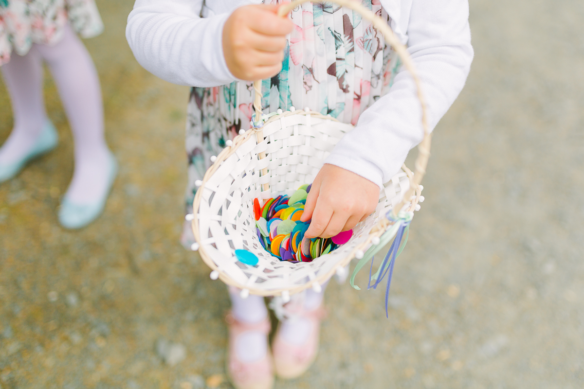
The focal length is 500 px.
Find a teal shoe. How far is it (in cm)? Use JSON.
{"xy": [86, 210], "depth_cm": 82.7}
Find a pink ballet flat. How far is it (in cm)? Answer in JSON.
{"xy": [297, 353], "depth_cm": 71.6}
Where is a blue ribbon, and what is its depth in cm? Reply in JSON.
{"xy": [391, 263], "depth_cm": 47.4}
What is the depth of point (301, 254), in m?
0.525
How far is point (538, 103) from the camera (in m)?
1.065
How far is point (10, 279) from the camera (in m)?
0.764
